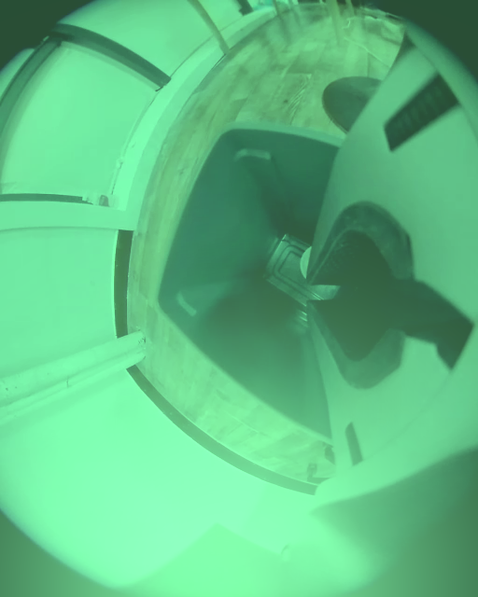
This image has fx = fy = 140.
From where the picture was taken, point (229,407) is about 53.4 centimeters away.
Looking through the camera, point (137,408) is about 68.0 centimeters away.
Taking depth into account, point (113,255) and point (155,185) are 41.0 centimeters apart.
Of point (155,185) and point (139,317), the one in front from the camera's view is point (155,185).
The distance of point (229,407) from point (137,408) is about 71.3 centimeters.
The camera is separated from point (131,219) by 55.7 centimeters.
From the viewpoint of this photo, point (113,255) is 58.1 centimeters away.
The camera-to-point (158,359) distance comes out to 72.0 centimeters.
